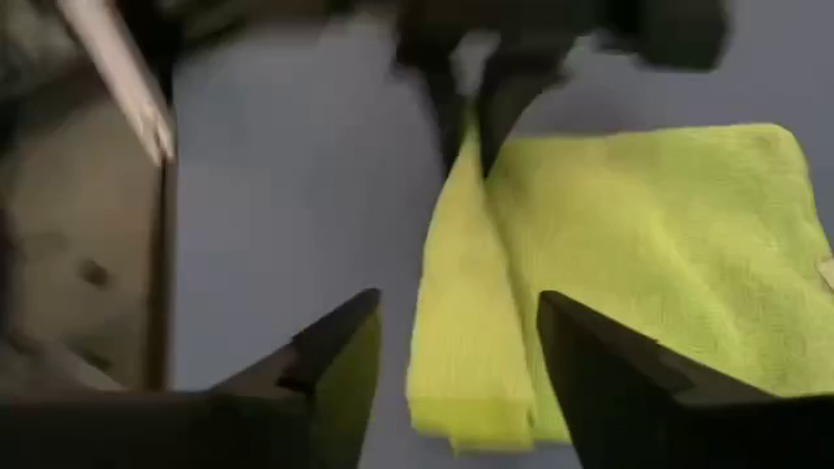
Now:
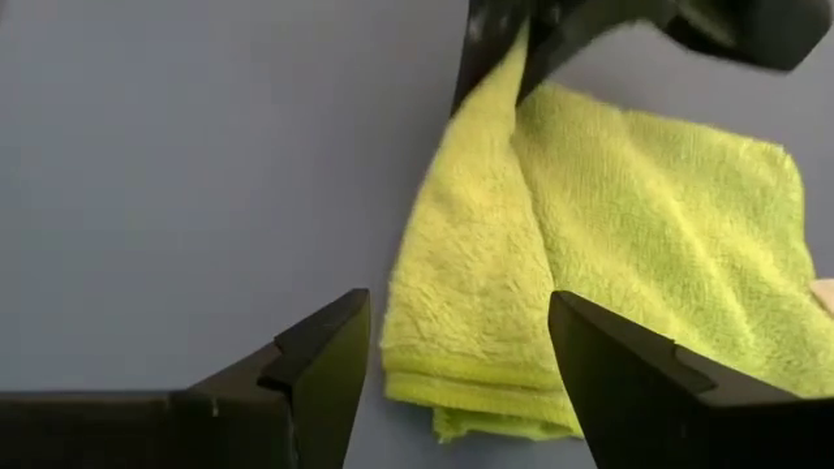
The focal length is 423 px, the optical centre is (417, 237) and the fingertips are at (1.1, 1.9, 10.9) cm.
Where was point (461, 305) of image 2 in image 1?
[455, 355]
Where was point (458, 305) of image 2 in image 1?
[453, 355]
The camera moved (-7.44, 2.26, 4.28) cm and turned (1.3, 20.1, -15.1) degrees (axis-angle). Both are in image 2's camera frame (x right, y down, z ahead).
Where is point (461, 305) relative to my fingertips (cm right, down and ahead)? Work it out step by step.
Same point in image 1: (455, 355)
Lens distortion: small
With the camera's turn undone = (455, 355) rotated by (-1.3, -20.1, 15.1) degrees = (270, 357)
Disparity in x = 270 - 461 = -191 px
Pixels from centre = 270 - 417 = -147 px
Depth = (focal length × move right - pixels from centre × move ahead) / disparity = (423 × (-7.44) - (-147) × 4.28) / (-191) = (-3147.12 - (-629.16)) / (-191) = -2517.96 / (-191) = 13.2 cm
Right of the camera = (x - centre x) × depth / focal length = (461 - 417) × 13.2 / 423 = 1.4 cm
Down from the camera = (y - centre y) × depth / focal length = (305 - 237) × 13.2 / 423 = 2.1 cm
From the fingertips = (right, down, depth) - fingertips = (1.4, 2.1, 13.2) - (1.1, 1.9, 10.9) = (0.3, 0.2, 2.3) cm
Between the fingers? no
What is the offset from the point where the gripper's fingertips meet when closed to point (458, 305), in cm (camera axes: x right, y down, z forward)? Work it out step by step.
Same point in image 1: (453, 355)
Lens distortion: small
With the camera's turn undone = (453, 355) rotated by (-1.3, -20.1, 15.1) degrees = (267, 356)
Disparity in x = 267 - 458 = -191 px
Pixels from centre = 267 - 417 = -150 px
Depth = (focal length × move right - pixels from centre × move ahead) / disparity = (423 × (-7.44) - (-150) × 4.28) / (-191) = (-3147.12 - (-642)) / (-191) = -2505.12 / (-191) = 13.1 cm
Right of the camera = (x - centre x) × depth / focal length = (458 - 417) × 13.1 / 423 = 1.3 cm
Down from the camera = (y - centre y) × depth / focal length = (305 - 237) × 13.1 / 423 = 2.1 cm
From the fingertips = (right, down, depth) - fingertips = (1.3, 2.1, 13.1) - (1.1, 1.9, 10.9) = (0.2, 0.2, 2.2) cm
Between the fingers? no
